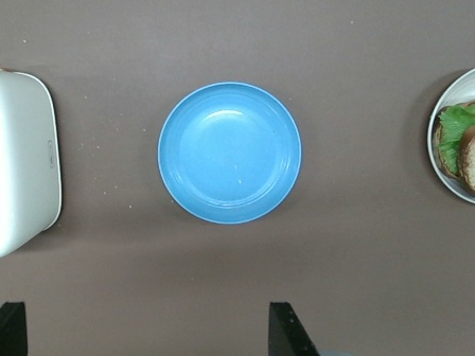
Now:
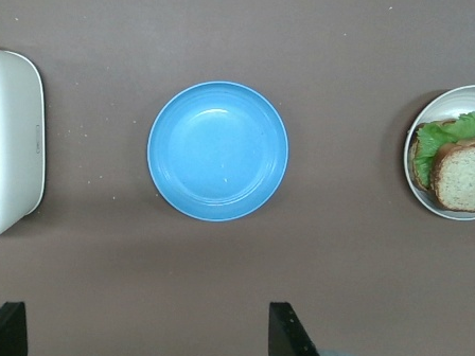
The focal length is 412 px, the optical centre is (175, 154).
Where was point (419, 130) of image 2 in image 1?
[441, 114]
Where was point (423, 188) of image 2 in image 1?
[452, 175]
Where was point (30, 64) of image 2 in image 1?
[39, 82]
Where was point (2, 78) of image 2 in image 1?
[7, 98]
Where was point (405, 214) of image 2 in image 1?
[435, 204]
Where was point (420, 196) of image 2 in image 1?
[449, 184]
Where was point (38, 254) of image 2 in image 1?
[62, 266]
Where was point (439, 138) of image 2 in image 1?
[465, 120]
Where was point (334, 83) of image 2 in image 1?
[345, 73]
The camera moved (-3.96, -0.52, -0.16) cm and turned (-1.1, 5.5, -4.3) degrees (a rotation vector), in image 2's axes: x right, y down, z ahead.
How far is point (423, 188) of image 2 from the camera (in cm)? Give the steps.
In image 1: (452, 175)
Lens distortion: small
Without the rotation = (452, 175) rotated by (1.1, -5.5, 4.3) degrees = (396, 184)
Shift in x = 396 - 423 = -27 px
Pixels from centre = 396 - 175 = 221 px
Depth = (focal length · move right - pixels from centre · move ahead) / shift = (412 · (-3.96) - 221 · (-0.16)) / (-27) = (-1631.52 - (-35.36)) / (-27) = -1596.16 / (-27) = 59.1 cm
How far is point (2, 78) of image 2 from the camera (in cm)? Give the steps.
In image 1: (7, 98)
Lens distortion: small
Without the rotation = (7, 98) rotated by (1.1, -5.5, 4.3) degrees = (-36, 73)
Shift in x = -36 - 2 = -38 px
Pixels from centre = -36 - 175 = -211 px
Depth = (focal length · move right - pixels from centre · move ahead) / shift = (412 · (-3.96) - (-211) · (-0.16)) / (-38) = (-1631.52 - 33.76) / (-38) = -1665.28 / (-38) = 43.8 cm
